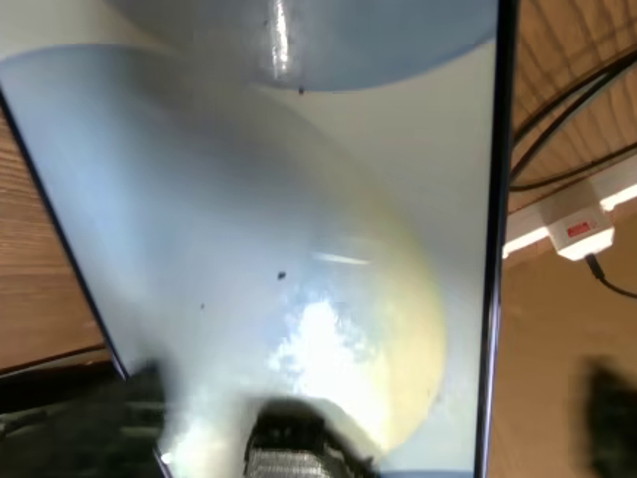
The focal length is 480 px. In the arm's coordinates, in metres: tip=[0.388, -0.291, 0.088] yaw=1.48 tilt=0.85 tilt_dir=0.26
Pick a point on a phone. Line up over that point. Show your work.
Phone: pixel (255, 96)
Where the gripper would land: (377, 383)
Gap right in the picture ≈ -0.002 m
Gap up in the picture ≈ 0.046 m
Picture right, in the arm's axes = (cos(yaw), sin(yaw)) = (cos(1.48), sin(1.48)) = (0.091, 0.996)
Picture up, in the arm's axes = (-sin(yaw), cos(yaw)) = (-0.996, 0.091)
Move = gap right * picture right + gap up * picture up = -0.002 * (0.091, 0.996) + 0.046 * (-0.996, 0.091) = (-0.046, 0.002) m
New position = tip + move = (0.388, -0.291) + (-0.046, 0.002) = (0.342, -0.289) m
Distance to move = sqrt((-0.046)^2 + 0.002^2) = 0.046 m
Lined up before the move (within 0.02 m)? 0.046 >= 0.02, so no
